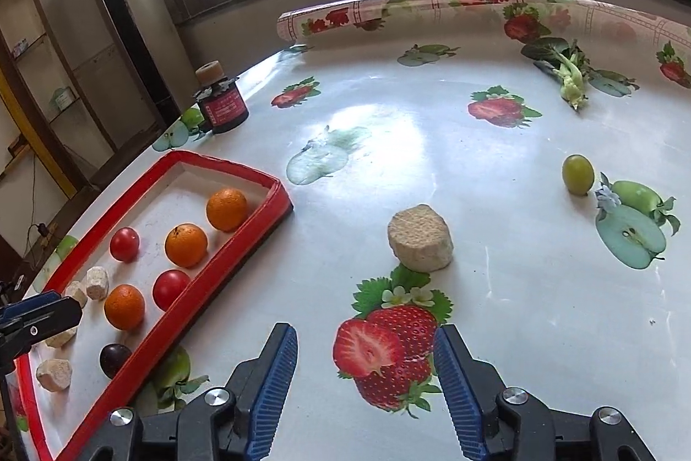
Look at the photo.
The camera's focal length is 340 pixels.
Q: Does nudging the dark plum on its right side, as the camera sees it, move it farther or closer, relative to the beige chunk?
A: Farther
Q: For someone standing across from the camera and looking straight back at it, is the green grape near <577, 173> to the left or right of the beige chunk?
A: Left
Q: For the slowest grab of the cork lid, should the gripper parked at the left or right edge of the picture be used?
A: Right
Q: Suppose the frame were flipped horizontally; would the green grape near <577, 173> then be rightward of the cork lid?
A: No
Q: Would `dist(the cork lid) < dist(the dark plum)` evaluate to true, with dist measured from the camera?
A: No
